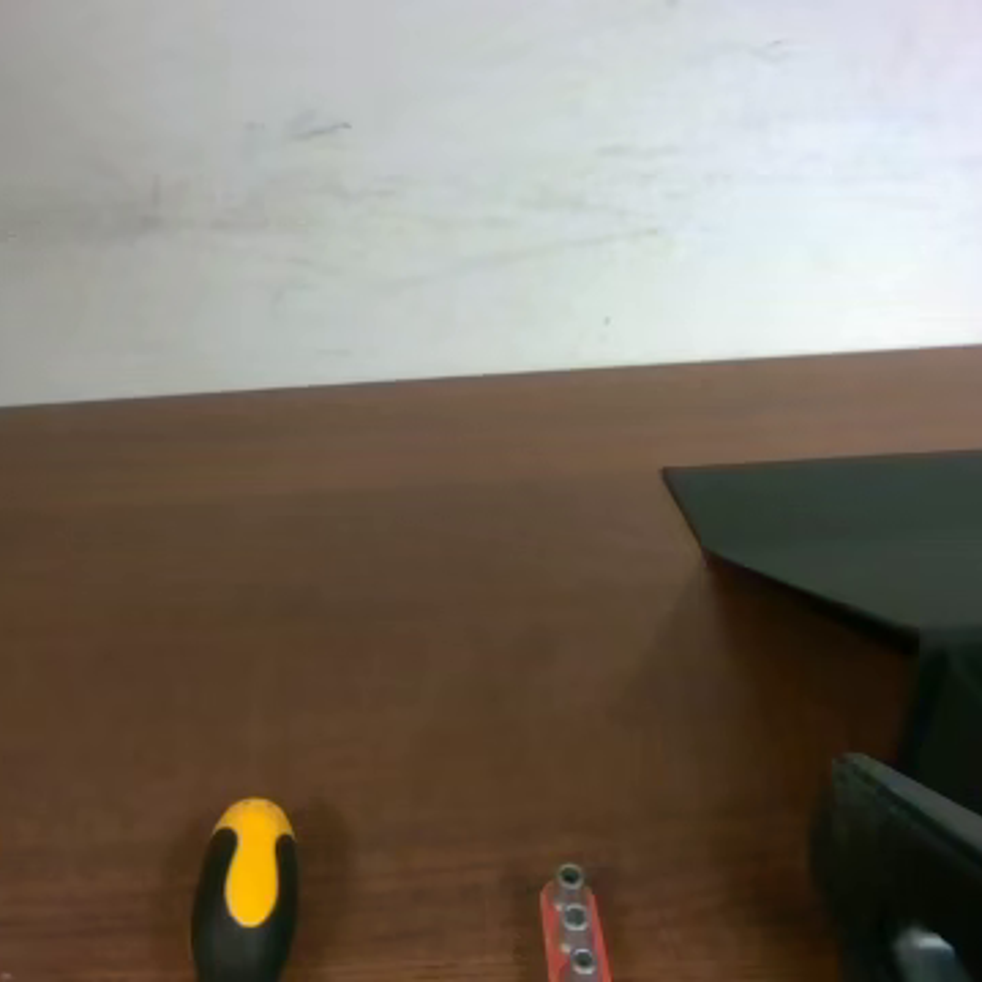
In this image, how far are the gripper's fingertips from the screwdriver? Reply in plain English. Answer: Distance is 17.4 cm.
